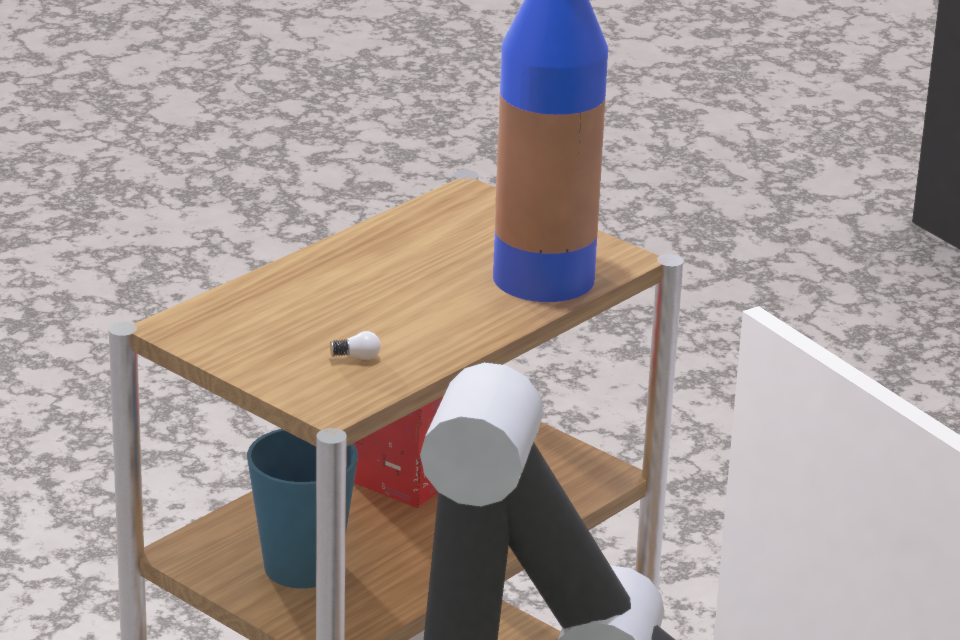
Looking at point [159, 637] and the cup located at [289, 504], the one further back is point [159, 637].
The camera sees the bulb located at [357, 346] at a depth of 1.88 m.
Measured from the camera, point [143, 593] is 2.02 m away.
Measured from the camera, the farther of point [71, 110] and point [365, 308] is point [71, 110].
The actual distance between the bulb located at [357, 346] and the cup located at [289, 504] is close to 0.14 m.
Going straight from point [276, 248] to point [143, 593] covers 2.91 m.
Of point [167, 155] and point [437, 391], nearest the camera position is point [437, 391].
